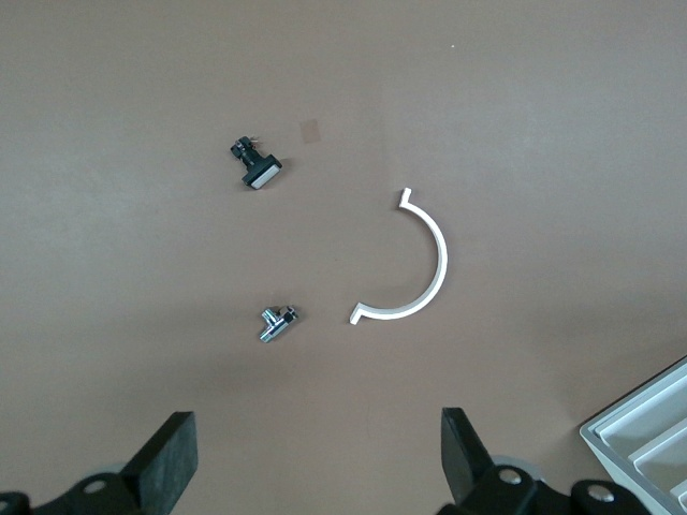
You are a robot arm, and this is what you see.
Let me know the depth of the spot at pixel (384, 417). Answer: 23.3 inches
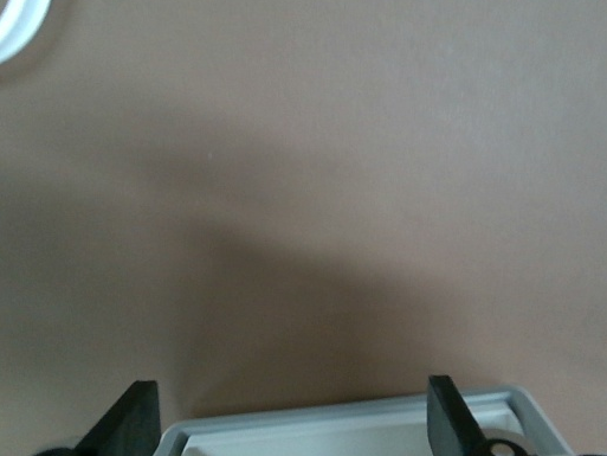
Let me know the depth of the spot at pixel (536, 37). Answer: 11.2 inches
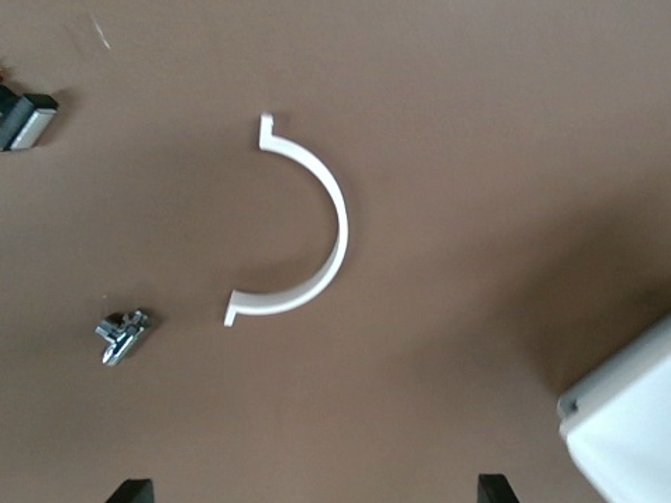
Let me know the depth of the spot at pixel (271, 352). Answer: 21.4 inches
